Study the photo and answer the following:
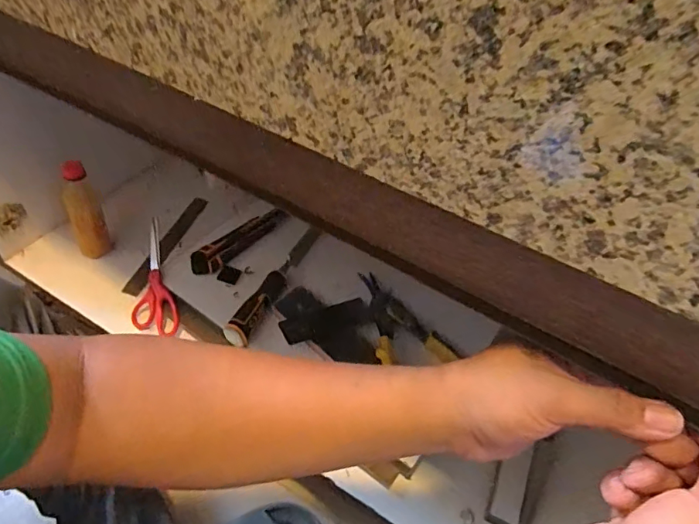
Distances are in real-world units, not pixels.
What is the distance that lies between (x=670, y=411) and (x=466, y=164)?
17.2 centimetres

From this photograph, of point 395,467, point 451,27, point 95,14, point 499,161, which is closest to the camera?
point 451,27

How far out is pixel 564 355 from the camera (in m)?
0.315

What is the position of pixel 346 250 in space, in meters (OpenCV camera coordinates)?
(-0.006, -0.020, 0.836)

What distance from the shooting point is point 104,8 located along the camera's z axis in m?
0.287

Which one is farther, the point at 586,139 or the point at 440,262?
the point at 440,262

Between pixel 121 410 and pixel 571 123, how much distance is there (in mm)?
281

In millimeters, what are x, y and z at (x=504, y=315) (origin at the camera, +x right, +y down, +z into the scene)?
(95, 33, 321)

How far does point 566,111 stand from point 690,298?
0.308 ft

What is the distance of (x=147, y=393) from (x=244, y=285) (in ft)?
1.608

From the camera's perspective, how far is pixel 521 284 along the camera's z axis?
0.306 m

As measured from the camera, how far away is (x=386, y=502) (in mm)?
633

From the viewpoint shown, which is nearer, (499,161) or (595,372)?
(499,161)

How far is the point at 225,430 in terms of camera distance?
0.984ft

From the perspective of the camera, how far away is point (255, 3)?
9.23 inches

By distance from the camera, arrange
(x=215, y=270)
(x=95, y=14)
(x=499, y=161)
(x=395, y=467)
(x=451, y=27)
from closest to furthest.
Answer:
1. (x=451, y=27)
2. (x=499, y=161)
3. (x=95, y=14)
4. (x=395, y=467)
5. (x=215, y=270)

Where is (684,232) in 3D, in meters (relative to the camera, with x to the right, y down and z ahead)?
(0.126, -0.011, 0.202)

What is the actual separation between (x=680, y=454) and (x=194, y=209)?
2.807 ft

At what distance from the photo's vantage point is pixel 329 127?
25.6 centimetres

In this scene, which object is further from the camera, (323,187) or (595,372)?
(323,187)

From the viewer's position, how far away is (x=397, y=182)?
25.6cm

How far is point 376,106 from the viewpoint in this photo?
23.6 centimetres

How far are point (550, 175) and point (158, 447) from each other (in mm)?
259
